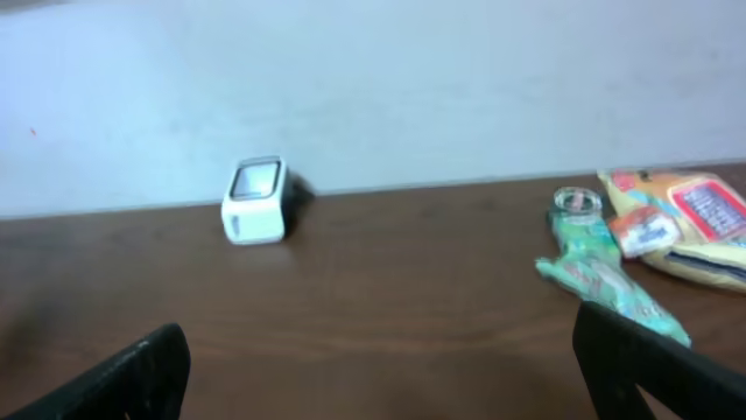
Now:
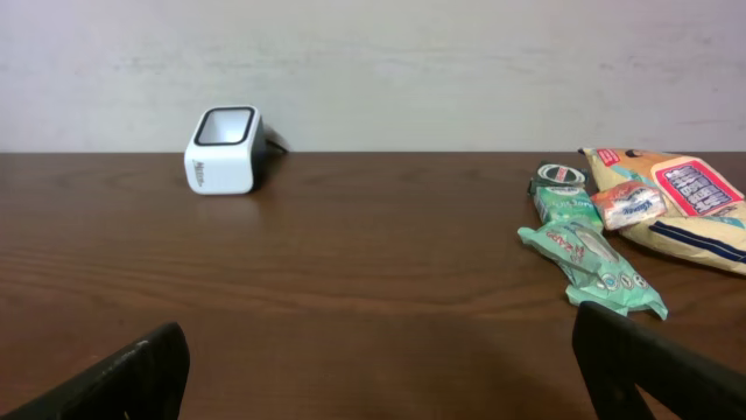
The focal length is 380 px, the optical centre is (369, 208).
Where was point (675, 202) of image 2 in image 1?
[695, 225]
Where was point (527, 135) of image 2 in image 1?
[543, 161]
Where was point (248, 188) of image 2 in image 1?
[280, 237]
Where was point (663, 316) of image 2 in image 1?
[686, 345]
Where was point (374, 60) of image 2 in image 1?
[388, 105]
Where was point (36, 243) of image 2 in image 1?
[99, 300]
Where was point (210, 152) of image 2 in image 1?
[244, 205]
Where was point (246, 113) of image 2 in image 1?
[274, 166]
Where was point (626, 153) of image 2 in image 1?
[641, 177]
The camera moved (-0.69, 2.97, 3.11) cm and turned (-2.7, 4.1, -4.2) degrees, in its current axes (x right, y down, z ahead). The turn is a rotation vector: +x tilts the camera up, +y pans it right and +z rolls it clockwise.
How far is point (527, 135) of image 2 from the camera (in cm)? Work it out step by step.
In image 1: (543, 161)
Lens distortion: small
Corrected for the turn = (543, 161) rotated by (2.7, -4.1, 4.2) degrees = (516, 156)
Shift in y = 156 - 135 = 21 px
Pixels from centre = 156 - 208 = -52 px
Depth = (focal length · move down - pixels from centre · move ahead) / shift = (380 · 2.97 - (-52) · 3.11) / 21 = (1128.6 - (-161.72)) / 21 = 1290.32 / 21 = 61.4 cm
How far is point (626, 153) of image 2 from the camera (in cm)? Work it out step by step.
In image 1: (641, 177)
Lens distortion: small
Corrected for the turn = (641, 177) rotated by (2.7, -4.1, 4.2) degrees = (605, 179)
Shift in y = 179 - 153 = 26 px
Pixels from centre = 179 - 208 = -29 px
Depth = (focal length · move down - pixels from centre · move ahead) / shift = (380 · 2.97 - (-29) · 3.11) / 26 = (1128.6 - (-90.19)) / 26 = 1218.79 / 26 = 46.9 cm
